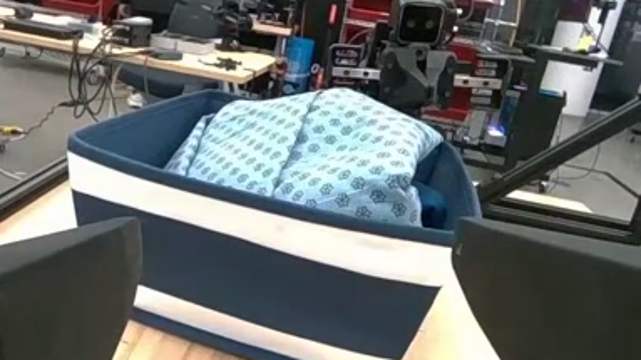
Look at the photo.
Say whether the arm needs to shift left or right to align with the cloth at (322,149).
a. left
b. right
Answer:
b
What is the projected distance from the fingertips to the cloth at (322,149) along the approach direction?
a. 12 inches
b. 20 inches
Answer:
a
